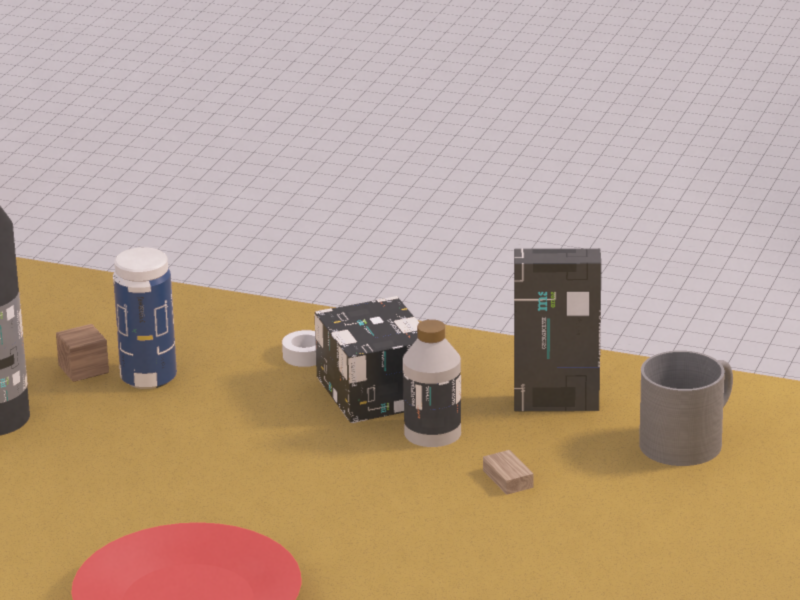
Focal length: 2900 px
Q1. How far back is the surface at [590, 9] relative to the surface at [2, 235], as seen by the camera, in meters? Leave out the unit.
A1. 3.16

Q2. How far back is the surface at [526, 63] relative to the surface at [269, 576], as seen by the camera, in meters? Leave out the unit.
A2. 3.09

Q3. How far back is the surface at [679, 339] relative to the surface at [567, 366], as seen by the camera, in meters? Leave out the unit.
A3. 1.74

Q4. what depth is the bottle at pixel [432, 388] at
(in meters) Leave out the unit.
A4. 3.10

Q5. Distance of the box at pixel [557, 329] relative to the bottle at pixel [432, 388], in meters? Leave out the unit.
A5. 0.16

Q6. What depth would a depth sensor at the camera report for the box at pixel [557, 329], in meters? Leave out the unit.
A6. 3.14

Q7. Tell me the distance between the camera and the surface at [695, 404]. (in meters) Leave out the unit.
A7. 3.05

